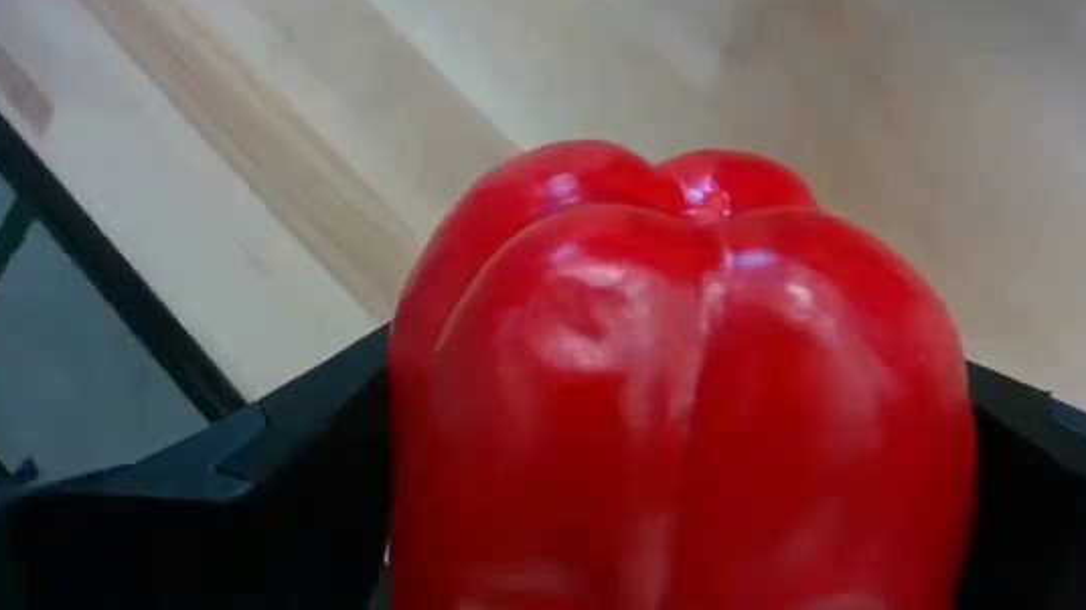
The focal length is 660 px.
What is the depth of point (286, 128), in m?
0.23
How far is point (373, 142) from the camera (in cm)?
21.4
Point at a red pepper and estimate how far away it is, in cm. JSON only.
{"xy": [685, 444], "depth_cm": 6.4}
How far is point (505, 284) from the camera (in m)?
0.07
